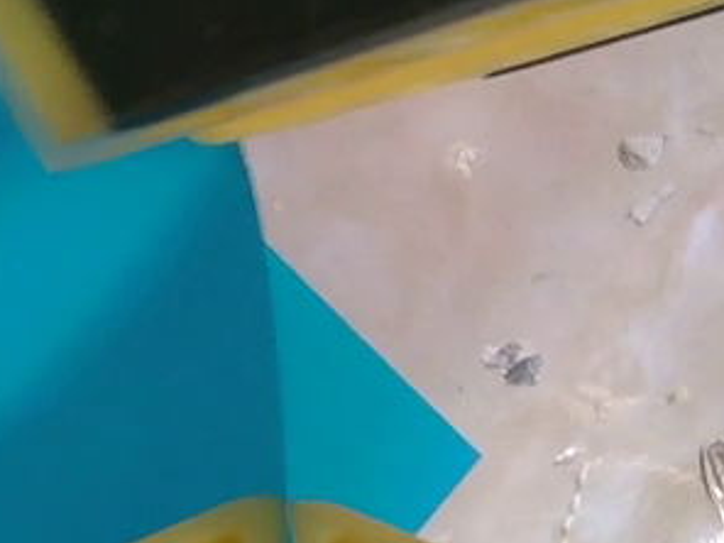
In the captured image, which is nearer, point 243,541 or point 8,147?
point 243,541

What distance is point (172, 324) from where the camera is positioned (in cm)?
15.0

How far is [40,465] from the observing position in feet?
0.461

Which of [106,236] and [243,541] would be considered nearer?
[243,541]

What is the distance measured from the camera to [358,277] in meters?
0.159

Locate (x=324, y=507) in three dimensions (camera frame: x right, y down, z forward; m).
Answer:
(-0.004, 0.022, 0.090)

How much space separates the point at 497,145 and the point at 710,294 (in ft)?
0.146

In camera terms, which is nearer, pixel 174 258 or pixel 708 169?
pixel 174 258

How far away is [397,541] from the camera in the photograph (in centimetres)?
8.3

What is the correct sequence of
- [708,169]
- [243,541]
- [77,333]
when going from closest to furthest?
[243,541] → [77,333] → [708,169]

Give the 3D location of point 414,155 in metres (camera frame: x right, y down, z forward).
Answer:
(0.009, -0.020, 0.167)

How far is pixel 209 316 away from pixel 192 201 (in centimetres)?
1.9

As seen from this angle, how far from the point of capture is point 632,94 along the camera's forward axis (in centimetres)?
18.0

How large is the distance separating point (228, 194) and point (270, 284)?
0.054ft

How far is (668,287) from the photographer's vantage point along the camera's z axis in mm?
171

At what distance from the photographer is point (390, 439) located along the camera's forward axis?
15.3cm

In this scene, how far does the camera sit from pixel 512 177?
17.0 cm

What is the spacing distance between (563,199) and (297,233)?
0.048m

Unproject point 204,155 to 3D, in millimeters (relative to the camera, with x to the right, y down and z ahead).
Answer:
(-26, -19, 158)

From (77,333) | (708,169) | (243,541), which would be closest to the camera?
(243,541)

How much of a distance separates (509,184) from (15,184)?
83 millimetres

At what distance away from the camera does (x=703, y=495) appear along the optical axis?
0.530ft
